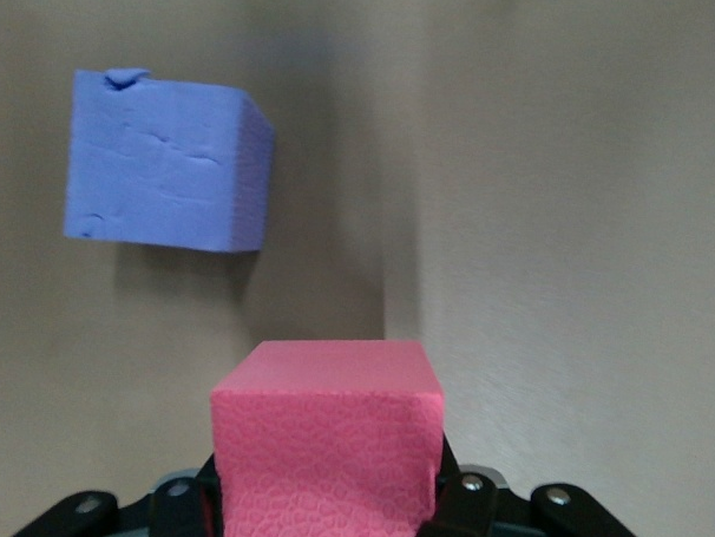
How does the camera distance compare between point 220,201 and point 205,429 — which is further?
point 205,429

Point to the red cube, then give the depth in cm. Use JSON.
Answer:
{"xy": [329, 446], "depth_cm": 11.2}

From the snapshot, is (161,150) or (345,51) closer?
(161,150)

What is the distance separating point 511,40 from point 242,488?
0.214 meters

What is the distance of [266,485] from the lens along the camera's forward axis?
0.370 feet

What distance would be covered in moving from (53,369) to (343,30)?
0.731 feet

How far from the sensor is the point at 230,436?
0.113 meters

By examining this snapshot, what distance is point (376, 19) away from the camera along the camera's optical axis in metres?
0.215

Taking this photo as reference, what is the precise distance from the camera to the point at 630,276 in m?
0.213

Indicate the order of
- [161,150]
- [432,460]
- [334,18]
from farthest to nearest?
[334,18] > [161,150] > [432,460]

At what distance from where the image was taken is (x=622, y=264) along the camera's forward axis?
0.699ft

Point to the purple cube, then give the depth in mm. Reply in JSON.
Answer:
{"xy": [164, 163], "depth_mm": 164}

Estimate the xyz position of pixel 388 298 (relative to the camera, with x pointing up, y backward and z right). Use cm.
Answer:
(-1.4, -22.1, 1.5)

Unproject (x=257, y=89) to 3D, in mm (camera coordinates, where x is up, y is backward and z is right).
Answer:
(86, -220, -48)

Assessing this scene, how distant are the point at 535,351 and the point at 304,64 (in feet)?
0.580

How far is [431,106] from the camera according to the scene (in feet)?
0.707

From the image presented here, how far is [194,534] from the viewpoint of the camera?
0.293 feet

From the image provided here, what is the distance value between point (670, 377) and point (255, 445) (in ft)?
0.668

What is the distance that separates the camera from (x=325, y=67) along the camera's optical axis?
218mm
